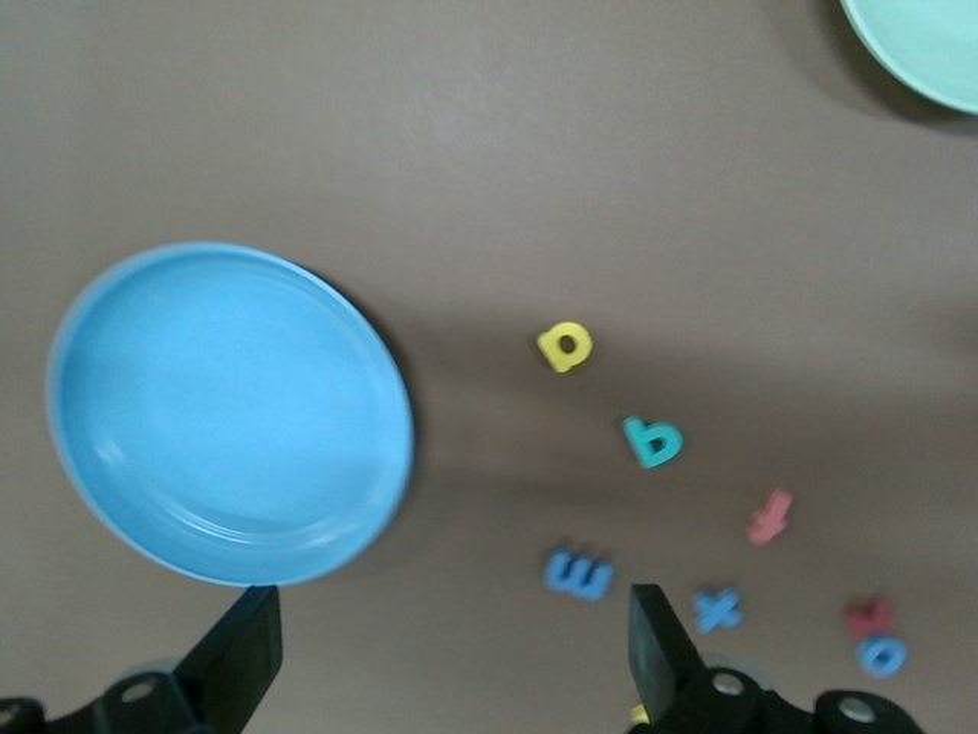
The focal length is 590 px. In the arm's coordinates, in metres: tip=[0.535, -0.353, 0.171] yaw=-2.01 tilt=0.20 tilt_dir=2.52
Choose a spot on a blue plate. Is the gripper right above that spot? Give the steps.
Blue plate: pixel (229, 409)
Where the gripper would land: (486, 393)
Error right in the image ≈ -0.148 m
Error up in the image ≈ -0.007 m
Image right, in the arm's axes = (cos(yaw), sin(yaw)) = (cos(-2.01), sin(-2.01)) = (-0.425, -0.905)
Image up, in the arm's axes = (-sin(yaw), cos(yaw)) = (0.905, -0.425)
Move = error right · image right + error up · image up = -0.148 · (-0.425, -0.905) + (-0.007) · (0.905, -0.425) = (0.057, 0.137) m
New position = tip + move = (0.535, -0.353) + (0.057, 0.137) = (0.592, -0.216) m
Length of the move = √(0.057² + 0.137²) = 0.148 m
Lined up (within 0.02 m)? 0.148 ≥ 0.02, so no
